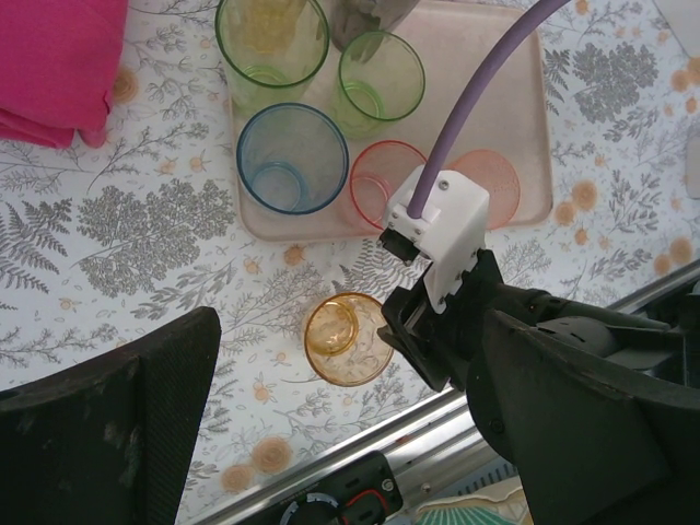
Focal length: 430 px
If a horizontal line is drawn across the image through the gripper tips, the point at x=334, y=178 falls above it.
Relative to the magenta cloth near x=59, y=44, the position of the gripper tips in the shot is lower.
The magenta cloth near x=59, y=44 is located 357 millimeters from the end effector's fingertips.
